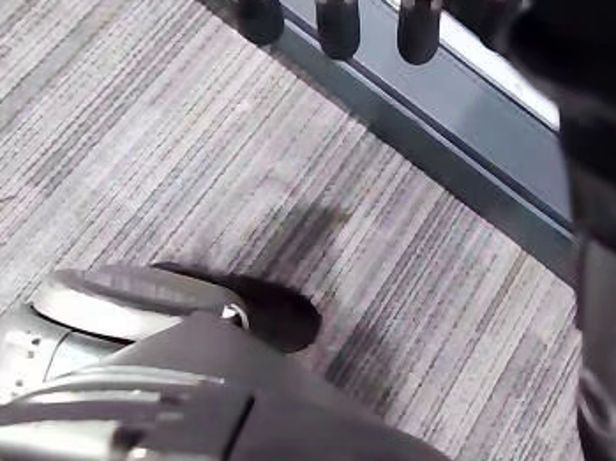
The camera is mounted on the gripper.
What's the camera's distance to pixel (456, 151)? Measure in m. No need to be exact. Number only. 0.47
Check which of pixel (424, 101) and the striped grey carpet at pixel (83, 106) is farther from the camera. striped grey carpet at pixel (83, 106)
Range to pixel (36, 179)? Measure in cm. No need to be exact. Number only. 58
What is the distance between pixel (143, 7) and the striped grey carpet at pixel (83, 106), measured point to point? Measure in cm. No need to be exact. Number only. 13
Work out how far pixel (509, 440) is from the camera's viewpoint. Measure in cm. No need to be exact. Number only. 58
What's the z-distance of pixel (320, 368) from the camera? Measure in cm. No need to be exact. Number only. 58
